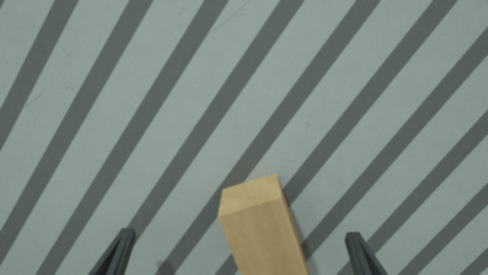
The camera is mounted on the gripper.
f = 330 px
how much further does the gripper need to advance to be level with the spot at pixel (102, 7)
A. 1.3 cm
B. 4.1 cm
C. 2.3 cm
B.

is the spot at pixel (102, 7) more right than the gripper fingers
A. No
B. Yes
A.

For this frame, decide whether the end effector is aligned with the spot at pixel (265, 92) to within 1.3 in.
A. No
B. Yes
A.

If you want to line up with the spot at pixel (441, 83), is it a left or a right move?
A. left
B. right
B.

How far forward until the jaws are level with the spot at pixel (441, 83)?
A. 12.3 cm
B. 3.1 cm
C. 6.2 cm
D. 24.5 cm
B.

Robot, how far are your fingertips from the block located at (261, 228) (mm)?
17 mm

